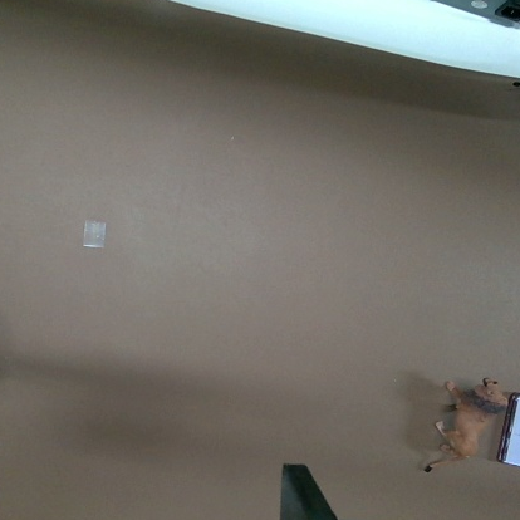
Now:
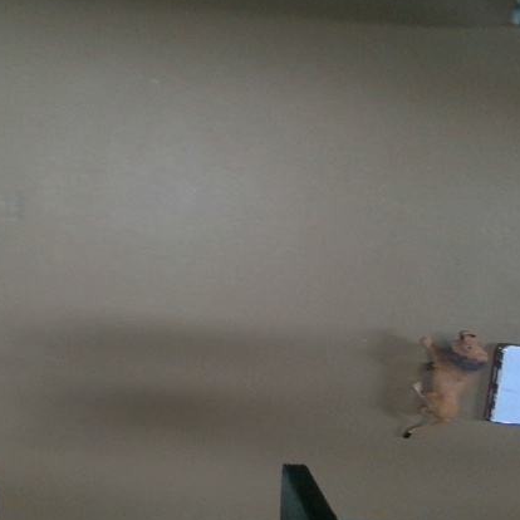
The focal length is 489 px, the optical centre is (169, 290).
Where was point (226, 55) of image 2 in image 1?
[295, 122]
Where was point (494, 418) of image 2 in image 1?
[506, 460]
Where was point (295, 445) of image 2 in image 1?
[328, 470]
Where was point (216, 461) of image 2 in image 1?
[255, 480]
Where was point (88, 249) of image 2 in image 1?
[159, 278]
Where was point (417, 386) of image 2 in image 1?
[439, 425]
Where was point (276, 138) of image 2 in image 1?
[332, 197]
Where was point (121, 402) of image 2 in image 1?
[174, 418]
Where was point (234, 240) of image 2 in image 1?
[288, 281]
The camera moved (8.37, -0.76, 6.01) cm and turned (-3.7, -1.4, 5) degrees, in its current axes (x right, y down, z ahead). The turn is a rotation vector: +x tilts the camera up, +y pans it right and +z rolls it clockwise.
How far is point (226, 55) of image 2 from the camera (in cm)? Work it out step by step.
Match in image 1: (295, 122)
Lens distortion: small
Without the rotation = (295, 122) rotated by (3.7, 1.4, -5) degrees = (294, 73)
Shift in x = 294 − 226 = 68 px
Pixels from centre = 294 − 169 = 125 px
Depth = (focal length × move right − pixels from centre × move ahead) / shift = (489 × 8.37 − 125 × 6.01) / 68 = (4092.93 − 751.25) / 68 = 3341.68 / 68 = 49.1 cm
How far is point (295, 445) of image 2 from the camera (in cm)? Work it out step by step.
Match in image 1: (328, 470)
Lens distortion: small
Without the rotation = (328, 470) rotated by (3.7, 1.4, -5) degrees = (352, 422)
Shift in x = 352 − 295 = 57 px
Pixels from centre = 352 − 169 = 183 px
Depth = (focal length × move right − pixels from centre × move ahead) / shift = (489 × 8.37 − 183 × 6.01) / 57 = (4092.93 − 1099.83) / 57 = 2993.1 / 57 = 52.5 cm
